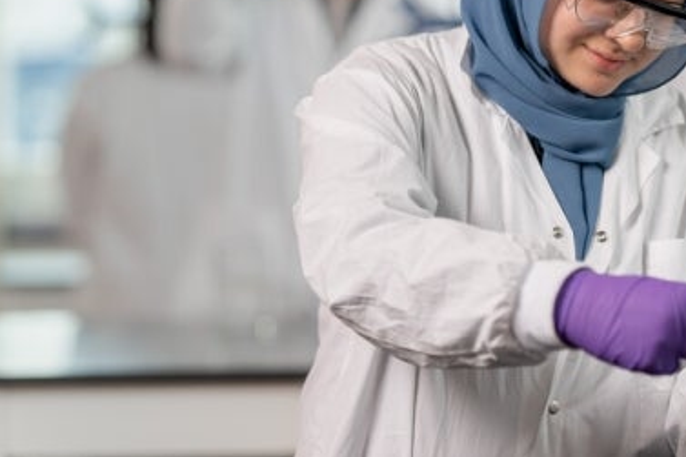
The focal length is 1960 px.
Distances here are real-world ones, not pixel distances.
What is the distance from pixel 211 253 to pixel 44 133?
2.75 meters

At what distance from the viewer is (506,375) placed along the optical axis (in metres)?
1.90

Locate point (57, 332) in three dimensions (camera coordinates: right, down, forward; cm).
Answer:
(-54, 19, 370)

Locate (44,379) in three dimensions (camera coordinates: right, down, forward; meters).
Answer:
(-0.48, 0.24, 3.18)

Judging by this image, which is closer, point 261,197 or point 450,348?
point 450,348

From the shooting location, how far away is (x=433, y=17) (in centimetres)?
394

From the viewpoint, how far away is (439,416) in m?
1.90

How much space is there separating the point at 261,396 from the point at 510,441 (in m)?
1.45

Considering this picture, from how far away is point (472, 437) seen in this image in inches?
74.7

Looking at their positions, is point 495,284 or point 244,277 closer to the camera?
point 495,284

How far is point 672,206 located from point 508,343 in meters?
0.40

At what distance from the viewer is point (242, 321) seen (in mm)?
3830

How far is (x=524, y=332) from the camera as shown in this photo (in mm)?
1589

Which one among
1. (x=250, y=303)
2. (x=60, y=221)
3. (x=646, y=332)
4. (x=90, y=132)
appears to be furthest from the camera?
(x=60, y=221)

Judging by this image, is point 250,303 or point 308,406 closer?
point 308,406

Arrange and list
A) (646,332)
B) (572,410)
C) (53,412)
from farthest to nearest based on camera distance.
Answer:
1. (53,412)
2. (572,410)
3. (646,332)

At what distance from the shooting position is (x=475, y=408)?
1.90 m

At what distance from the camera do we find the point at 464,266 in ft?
5.32

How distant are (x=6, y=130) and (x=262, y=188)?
8.39 ft

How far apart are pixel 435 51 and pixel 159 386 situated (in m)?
1.42

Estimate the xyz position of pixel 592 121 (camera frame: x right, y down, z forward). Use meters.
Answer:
(0.25, -0.11, 1.92)

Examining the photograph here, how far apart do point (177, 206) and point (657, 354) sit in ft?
11.8

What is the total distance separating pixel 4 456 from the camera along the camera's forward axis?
3236 millimetres
